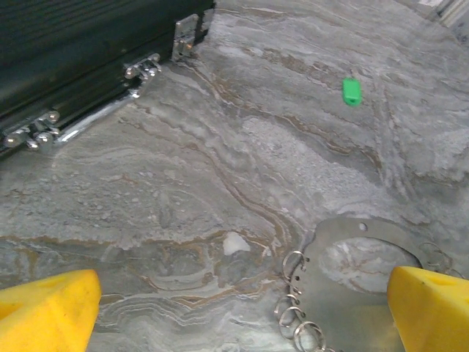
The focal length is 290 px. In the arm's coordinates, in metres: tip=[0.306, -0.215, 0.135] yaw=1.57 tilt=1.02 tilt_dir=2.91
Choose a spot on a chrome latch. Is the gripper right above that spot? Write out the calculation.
Chrome latch: pixel (185, 33)
Spot straight below the gripper: (179, 315)
Gap right in the image ≈ -0.028 m (measured in the arm's xy plane; from this camera angle, the point appears right of the landing spot)
Gap up in the image ≈ 0.215 m
Image right, in the arm's axes = (cos(yaw), sin(yaw)) = (cos(1.57), sin(1.57)) = (0.001, 1.000)
Image up, in the arm's axes = (-sin(yaw), cos(yaw)) = (-1.000, 0.001)
Move = gap right × image right + gap up × image up = -0.028 × (0.001, 1.000) + 0.215 × (-1.000, 0.001) = (-0.215, -0.028) m
New position = tip + move = (0.306, -0.215) + (-0.215, -0.028) = (0.091, -0.243) m
Distance to move = √((-0.215)² + (-0.028)²) = 0.217 m
Lined up (within 0.02 m)? 0.217 ≥ 0.02, so no
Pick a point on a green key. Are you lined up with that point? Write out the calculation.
Green key: pixel (350, 87)
Spot straight below the gripper: (179, 315)
Gap right in the image ≈ 0.186 m
Gap up in the image ≈ 0.267 m
Image right, in the arm's axes = (cos(yaw), sin(yaw)) = (cos(1.57), sin(1.57)) = (0.001, 1.000)
Image up, in the arm's axes = (-sin(yaw), cos(yaw)) = (-1.000, 0.001)
Move = gap right × image right + gap up × image up = 0.186 × (0.001, 1.000) + 0.267 × (-1.000, 0.001) = (-0.267, 0.186) m
New position = tip + move = (0.306, -0.215) + (-0.267, 0.186) = (0.039, -0.029) m
Distance to move = √((-0.267)² + 0.186²) = 0.325 m
Lined up (within 0.02 m)? 0.325 ≥ 0.02, so no
